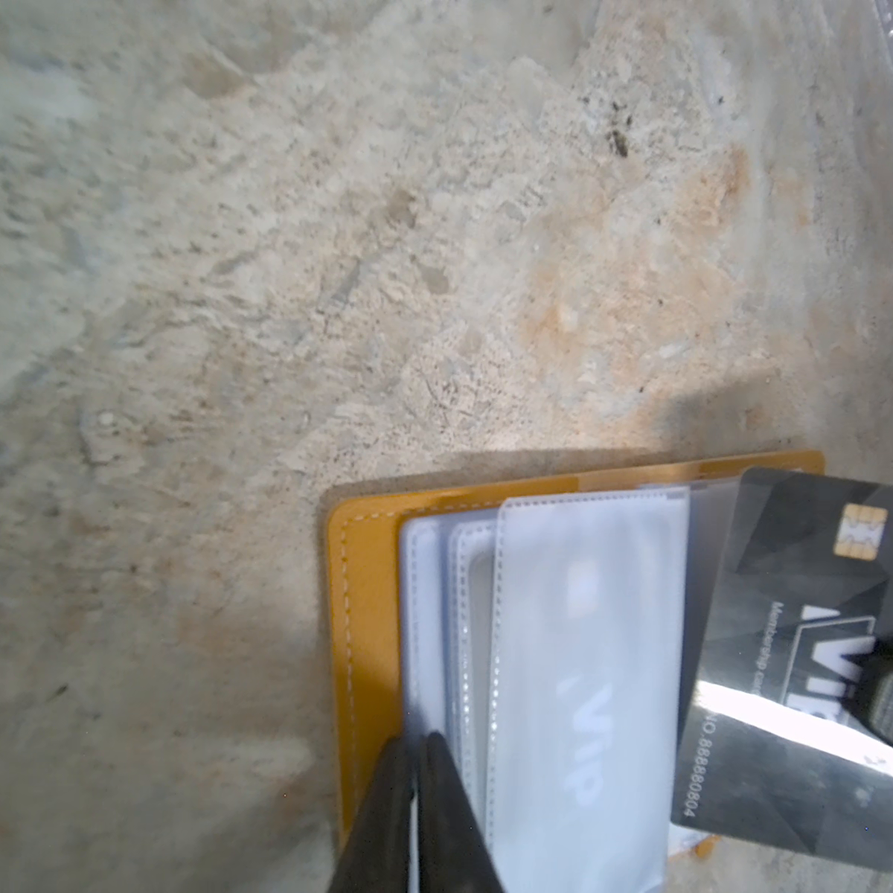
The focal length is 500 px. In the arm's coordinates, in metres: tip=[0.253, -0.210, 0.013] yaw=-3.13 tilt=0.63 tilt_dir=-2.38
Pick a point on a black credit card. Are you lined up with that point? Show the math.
Black credit card: at (789, 586)
Going straight down, the gripper lands at: (412, 745)
Gap right in the picture ≈ 0.089 m
Gap up in the picture ≈ 0.023 m
Picture right, in the arm's axes = (cos(yaw), sin(yaw)) = (cos(-3.13), sin(-3.13)) = (-1.000, -0.012)
Picture up, in the arm's axes = (-sin(yaw), cos(yaw)) = (0.012, -1.000)
Move = gap right × picture right + gap up × picture up = 0.089 × (-1.000, -0.012) + 0.023 × (0.012, -1.000) = (-0.089, -0.024) m
Goal = tip + move = (0.253, -0.210) + (-0.089, -0.024) = (0.164, -0.234) m
Length of the move = √((-0.089)² + (-0.024)²) = 0.092 m
Lined up (within 0.02 m)? 0.092 ≥ 0.02, so no
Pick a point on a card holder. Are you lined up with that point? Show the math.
Card holder: at (369, 618)
Going straight down, the gripper lands at: (412, 745)
Gap right in the picture ≈ -0.010 m
Gap up in the picture ≈ 0.026 m
Picture right, in the arm's axes = (cos(yaw), sin(yaw)) = (cos(-3.13), sin(-3.13)) = (-1.000, -0.012)
Picture up, in the arm's axes = (-sin(yaw), cos(yaw)) = (0.012, -1.000)
Move = gap right × picture right + gap up × picture up = -0.010 × (-1.000, -0.012) + 0.026 × (0.012, -1.000) = (0.010, -0.026) m
Goal = tip + move = (0.253, -0.210) + (0.010, -0.026) = (0.263, -0.236) m
Length of the move = √(0.010² + (-0.026)²) = 0.028 m
Lined up (within 0.02 m)? 0.028 ≥ 0.02, so no
